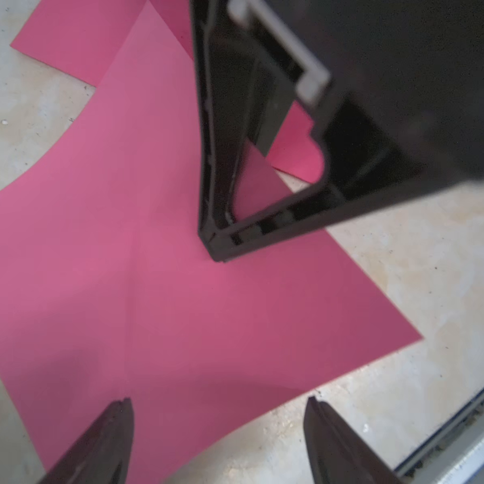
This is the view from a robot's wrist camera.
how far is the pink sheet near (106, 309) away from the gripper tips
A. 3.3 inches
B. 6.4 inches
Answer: A
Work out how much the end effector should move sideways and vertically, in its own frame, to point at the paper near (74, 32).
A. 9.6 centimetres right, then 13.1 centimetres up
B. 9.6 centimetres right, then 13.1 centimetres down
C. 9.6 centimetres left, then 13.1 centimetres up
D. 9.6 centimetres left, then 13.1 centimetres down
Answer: C
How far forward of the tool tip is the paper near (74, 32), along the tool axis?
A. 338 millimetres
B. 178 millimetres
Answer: B
